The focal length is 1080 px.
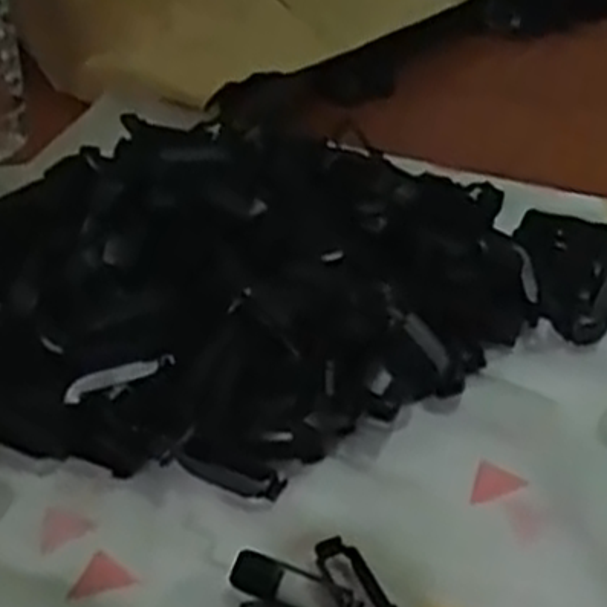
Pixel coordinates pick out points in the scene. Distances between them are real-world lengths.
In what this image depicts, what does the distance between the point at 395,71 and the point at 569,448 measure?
415 millimetres

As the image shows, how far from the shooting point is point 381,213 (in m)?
0.582

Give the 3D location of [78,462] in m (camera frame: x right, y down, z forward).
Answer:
(-0.104, 0.073, 0.522)

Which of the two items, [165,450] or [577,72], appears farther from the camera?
[577,72]

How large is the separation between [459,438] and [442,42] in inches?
17.67

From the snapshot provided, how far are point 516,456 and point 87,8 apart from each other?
489 millimetres

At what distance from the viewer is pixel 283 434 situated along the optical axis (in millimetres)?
520

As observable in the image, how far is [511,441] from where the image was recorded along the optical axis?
1.706 feet

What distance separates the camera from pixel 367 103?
84.3cm

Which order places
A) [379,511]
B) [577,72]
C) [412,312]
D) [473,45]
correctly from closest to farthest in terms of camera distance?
[379,511] < [412,312] < [473,45] < [577,72]

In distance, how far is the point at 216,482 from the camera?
508mm

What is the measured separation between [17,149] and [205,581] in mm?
443

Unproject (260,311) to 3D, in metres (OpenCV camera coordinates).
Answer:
(-0.021, 0.004, 0.539)

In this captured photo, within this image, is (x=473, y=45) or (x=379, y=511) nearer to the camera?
(x=379, y=511)

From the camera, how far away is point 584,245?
25.79 inches

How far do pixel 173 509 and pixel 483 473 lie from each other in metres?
0.142

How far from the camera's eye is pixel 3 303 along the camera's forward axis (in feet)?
1.888

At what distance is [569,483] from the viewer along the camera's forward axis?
0.497m

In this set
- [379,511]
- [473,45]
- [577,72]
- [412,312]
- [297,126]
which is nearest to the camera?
[379,511]

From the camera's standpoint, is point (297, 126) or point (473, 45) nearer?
point (297, 126)

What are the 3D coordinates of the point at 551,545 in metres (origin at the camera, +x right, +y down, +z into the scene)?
(0.107, 0.104, 0.468)

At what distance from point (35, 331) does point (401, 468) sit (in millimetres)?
193

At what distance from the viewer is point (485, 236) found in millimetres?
631
